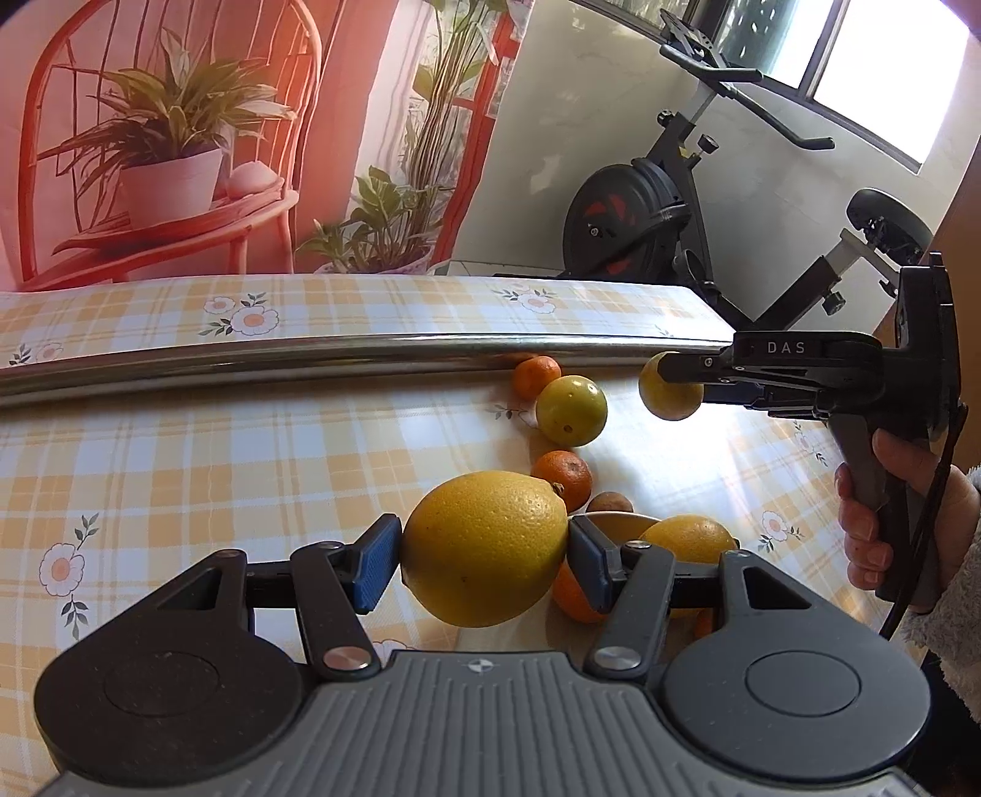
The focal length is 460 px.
<question>What's the grasp width for the lemon at column 485, row 541?</question>
<answer>The width of the lemon at column 485, row 541 is 4.8 cm.</answer>
<question>Please give distance of the lemon at column 485, row 541 from the potted plant at column 165, row 139.</question>
<answer>Measured point to point, the lemon at column 485, row 541 and the potted plant at column 165, row 139 are 54.8 cm apart.</answer>
<question>Estimate how far from the lens the exercise bike at column 635, row 225 is.</question>
<answer>Relative to the camera, the exercise bike at column 635, row 225 sits at a depth of 113.4 cm.</answer>
<question>Camera-to-lemon at column 485, row 541 range?</question>
<answer>The lemon at column 485, row 541 is at a depth of 12.4 cm.</answer>
